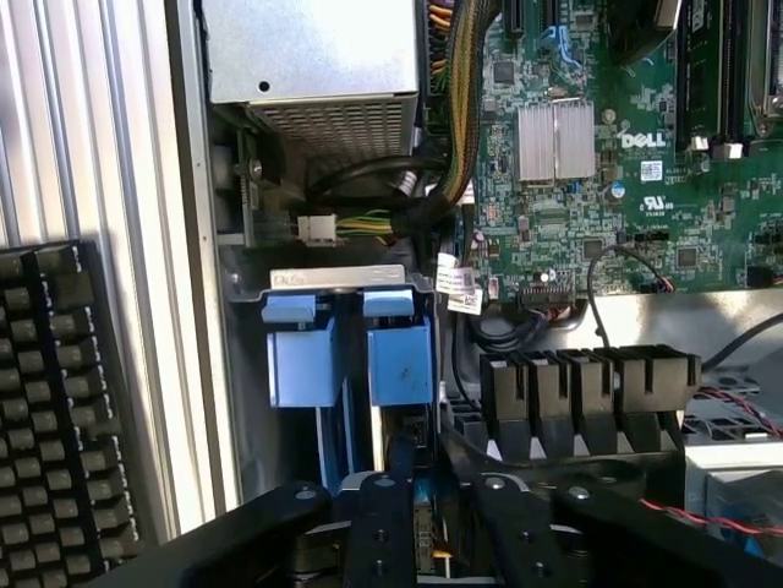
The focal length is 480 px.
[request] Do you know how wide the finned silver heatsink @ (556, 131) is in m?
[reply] 0.04 m.
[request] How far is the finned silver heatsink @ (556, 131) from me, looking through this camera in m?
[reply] 0.28 m.
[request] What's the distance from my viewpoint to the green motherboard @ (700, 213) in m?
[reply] 0.29 m.
